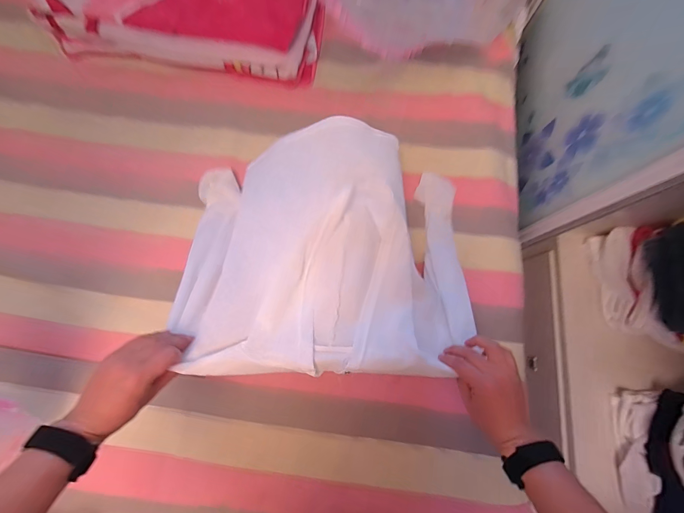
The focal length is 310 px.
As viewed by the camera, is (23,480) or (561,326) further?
(561,326)

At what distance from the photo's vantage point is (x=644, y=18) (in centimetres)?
55.2

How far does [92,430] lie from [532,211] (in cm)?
99.1

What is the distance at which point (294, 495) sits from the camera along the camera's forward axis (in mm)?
621

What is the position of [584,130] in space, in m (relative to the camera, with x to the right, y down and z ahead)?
(0.527, -0.274, 0.668)

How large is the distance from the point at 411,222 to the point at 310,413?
0.488 metres

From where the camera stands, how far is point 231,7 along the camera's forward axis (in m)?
0.778

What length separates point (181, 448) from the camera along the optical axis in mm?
611

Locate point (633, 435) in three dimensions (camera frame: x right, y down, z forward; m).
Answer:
(0.659, 0.404, 0.694)

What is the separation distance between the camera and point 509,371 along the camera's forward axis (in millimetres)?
424

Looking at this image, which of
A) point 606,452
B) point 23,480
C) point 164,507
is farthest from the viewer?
point 606,452

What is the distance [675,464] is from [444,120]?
89.1cm

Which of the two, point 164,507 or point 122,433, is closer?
point 122,433

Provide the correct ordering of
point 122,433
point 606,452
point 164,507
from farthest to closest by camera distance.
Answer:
point 606,452
point 164,507
point 122,433

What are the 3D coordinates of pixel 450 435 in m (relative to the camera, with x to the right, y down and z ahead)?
(0.215, 0.355, 0.611)

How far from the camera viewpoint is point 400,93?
820 millimetres

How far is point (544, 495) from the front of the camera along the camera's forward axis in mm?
344

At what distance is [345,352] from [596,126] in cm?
68.8

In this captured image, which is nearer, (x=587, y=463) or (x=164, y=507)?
(x=164, y=507)

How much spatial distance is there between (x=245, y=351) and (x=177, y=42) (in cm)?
80.7

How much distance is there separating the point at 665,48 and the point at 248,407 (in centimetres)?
101.2

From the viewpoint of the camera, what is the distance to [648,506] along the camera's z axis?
0.651 m

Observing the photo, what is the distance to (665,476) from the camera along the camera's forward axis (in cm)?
62.8
